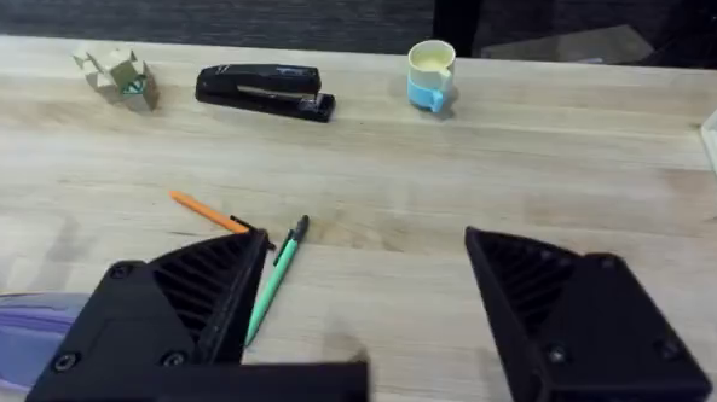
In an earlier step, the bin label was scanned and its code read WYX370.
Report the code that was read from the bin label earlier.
The code read from the bin label was WYX370.
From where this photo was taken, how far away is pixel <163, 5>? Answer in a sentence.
That's 235 centimetres.
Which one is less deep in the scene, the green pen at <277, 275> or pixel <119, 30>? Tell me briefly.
Going with the green pen at <277, 275>.
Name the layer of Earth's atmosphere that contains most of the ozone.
The stratosphere
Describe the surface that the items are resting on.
The items are resting on a light-coloured wooden tabletop.
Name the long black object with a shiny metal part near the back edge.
A stapler
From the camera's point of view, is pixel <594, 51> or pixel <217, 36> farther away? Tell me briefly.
Pixel <217, 36>, by depth.
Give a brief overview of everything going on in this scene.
Two dark gripper fingers reach over a light wooden table with an orange pen and a green pen near the left finger. A black stapler, a small cluster of blocks and a pale yellow and blue cup sit toward the back. Part of a purple item shows at the left edge.
